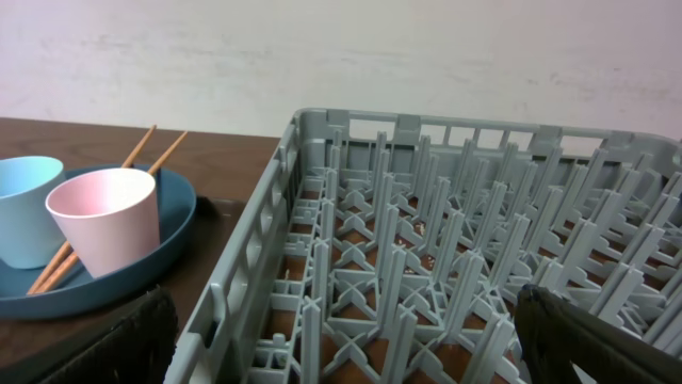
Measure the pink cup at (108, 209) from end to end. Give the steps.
Actual span ≈ 8.9 cm
Edge pixels: (90, 172), (134, 262)
Span in pixels = sqrt((134 - 90)^2 + (262 - 172)^2) = 100 px
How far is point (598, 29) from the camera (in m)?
0.507
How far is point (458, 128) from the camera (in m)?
0.526
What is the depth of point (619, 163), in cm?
46.3
